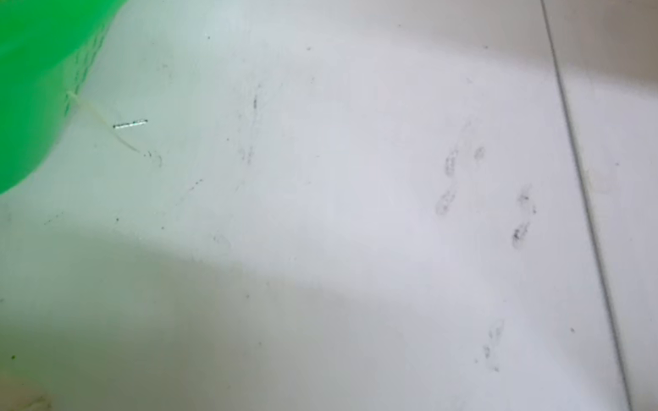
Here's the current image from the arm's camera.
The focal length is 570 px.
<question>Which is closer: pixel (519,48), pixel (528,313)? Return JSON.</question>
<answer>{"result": "pixel (528,313)"}</answer>
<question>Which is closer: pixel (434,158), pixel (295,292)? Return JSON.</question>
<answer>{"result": "pixel (295,292)"}</answer>
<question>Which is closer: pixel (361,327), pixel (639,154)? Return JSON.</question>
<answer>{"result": "pixel (361,327)"}</answer>
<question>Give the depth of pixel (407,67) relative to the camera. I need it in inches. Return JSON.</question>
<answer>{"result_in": 9.6}</answer>
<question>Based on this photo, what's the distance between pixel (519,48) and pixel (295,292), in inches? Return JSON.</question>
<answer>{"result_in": 5.9}</answer>
